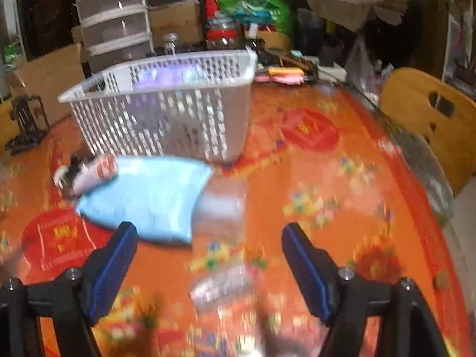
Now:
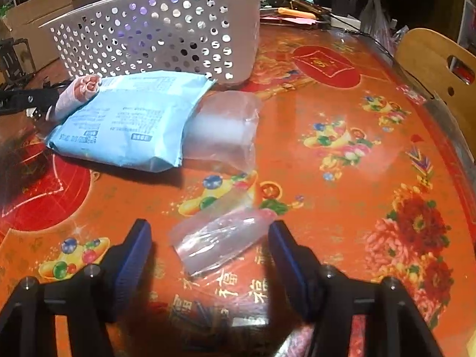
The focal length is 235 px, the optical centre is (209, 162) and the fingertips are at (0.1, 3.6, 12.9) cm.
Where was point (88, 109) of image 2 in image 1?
[114, 189]
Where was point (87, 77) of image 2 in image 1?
[107, 158]
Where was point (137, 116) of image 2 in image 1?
[156, 199]
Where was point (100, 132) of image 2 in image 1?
[127, 211]
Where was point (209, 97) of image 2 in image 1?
[210, 184]
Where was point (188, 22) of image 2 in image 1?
[191, 113]
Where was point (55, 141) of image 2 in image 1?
[87, 213]
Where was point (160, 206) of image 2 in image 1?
[177, 266]
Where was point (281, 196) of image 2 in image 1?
[264, 257]
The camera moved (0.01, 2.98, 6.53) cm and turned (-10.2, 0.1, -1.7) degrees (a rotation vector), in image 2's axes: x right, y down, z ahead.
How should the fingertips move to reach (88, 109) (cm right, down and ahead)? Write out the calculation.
Same point in image 1: (114, 189)
Lens distortion: too large to triangulate
Depth by eye: about 19.0 cm
Right of the camera: about -11.0 cm
Down from the camera: about -4.8 cm
Offset = (right, down, depth) - fingertips = (-11.0, -4.8, 19.0) - (0.1, 3.6, 12.9) = (-11.1, -8.4, 6.1) cm
If I closed now, would that point be between the fingertips? no
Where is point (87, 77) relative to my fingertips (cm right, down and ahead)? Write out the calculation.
Same point in image 1: (107, 158)
Lens distortion: too large to triangulate
Depth by eye: about 19.3 cm
Right of the camera: about -11.7 cm
Down from the camera: about -8.1 cm
Offset = (right, down, depth) - fingertips = (-11.7, -8.1, 19.3) - (0.1, 3.6, 12.9) = (-11.8, -11.7, 6.4) cm
If I closed now, would that point be between the fingertips? no
